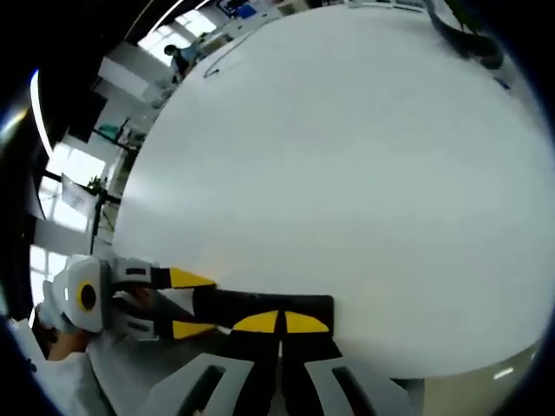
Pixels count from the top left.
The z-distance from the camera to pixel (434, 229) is 4 inches.
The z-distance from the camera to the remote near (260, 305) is 5 inches.
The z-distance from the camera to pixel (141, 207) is 15 inches.
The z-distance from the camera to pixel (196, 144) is 12 inches.
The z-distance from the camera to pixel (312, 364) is 2 inches.
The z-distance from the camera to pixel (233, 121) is 10 inches.
